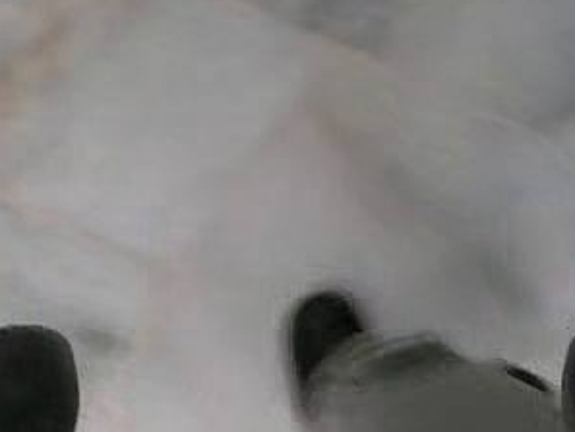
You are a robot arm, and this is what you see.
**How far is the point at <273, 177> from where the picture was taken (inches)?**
Close to 26.1 inches.

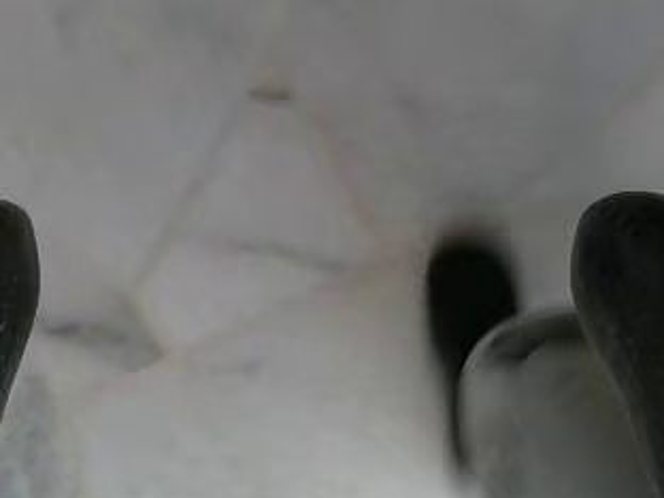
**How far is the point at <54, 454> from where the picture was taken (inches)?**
Close to 28.7 inches.

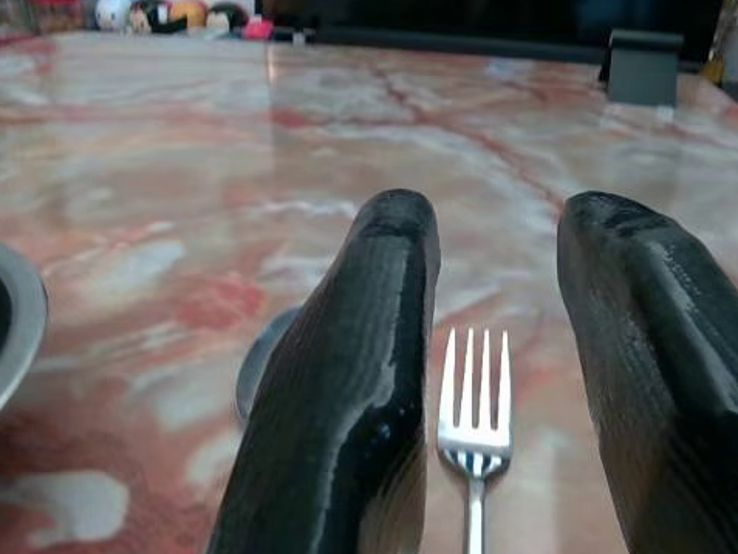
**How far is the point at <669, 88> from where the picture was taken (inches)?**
Close to 23.3 inches.

